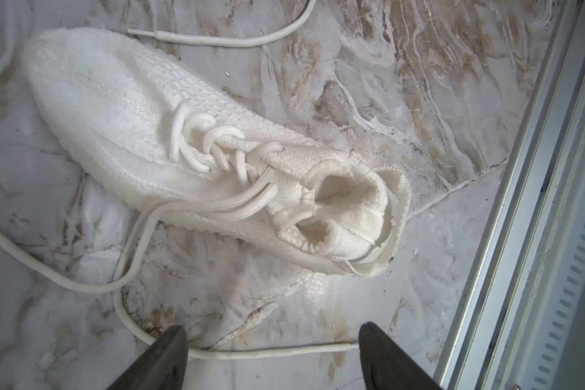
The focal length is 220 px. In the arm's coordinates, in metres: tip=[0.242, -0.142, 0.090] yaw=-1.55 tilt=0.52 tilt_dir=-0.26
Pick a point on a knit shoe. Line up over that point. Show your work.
Knit shoe: pixel (155, 132)
Spot straight below the gripper: (256, 281)
Error right in the picture ≈ -0.062 m
Error up in the picture ≈ 0.092 m
Picture right, in the arm's axes = (cos(yaw), sin(yaw)) = (cos(-1.55), sin(-1.55)) = (0.021, -1.000)
Picture up, in the arm's axes = (-sin(yaw), cos(yaw)) = (1.000, 0.021)
Move = error right × picture right + error up × picture up = -0.062 × (0.021, -1.000) + 0.092 × (1.000, 0.021) = (0.091, 0.064) m
New position = tip + move = (0.242, -0.142) + (0.091, 0.064) = (0.333, -0.078) m
Length of the move = √(0.091² + 0.064²) = 0.111 m
Lined up before moving (within 0.02 m)? 0.111 ≥ 0.02, so no
